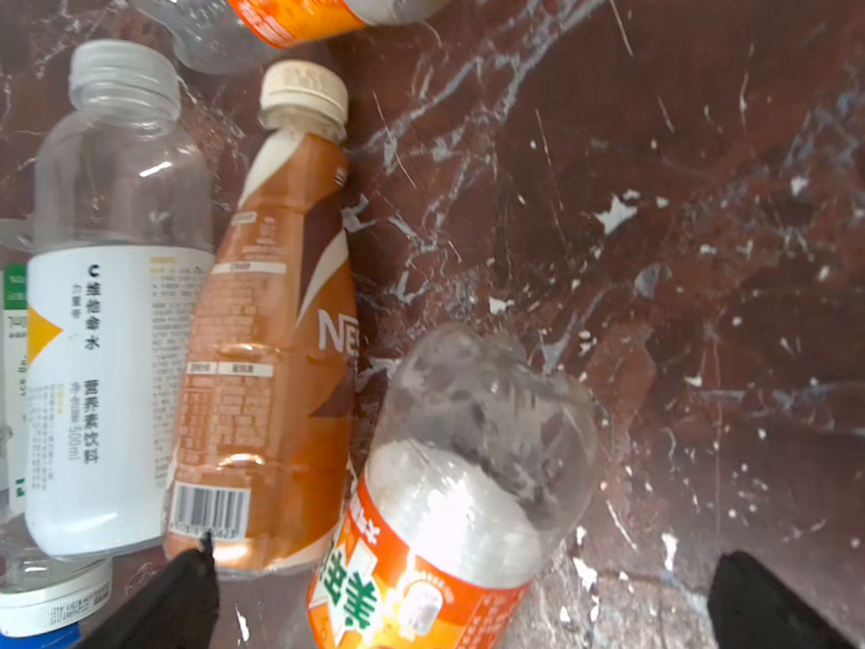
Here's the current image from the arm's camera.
If a robot mixed up left and right and fetched what it thought was the right one of the orange-label bottle at x=406, y=629 and the brown bottle at x=271, y=357 in this image, which would it bring, the brown bottle at x=271, y=357 or the orange-label bottle at x=406, y=629?
Answer:
the brown bottle
If the gripper were lined up over the orange-label bottle at x=406, y=629 but meant to reach the brown bottle at x=271, y=357, which way should it shift in the image, right or left?
Answer:
left
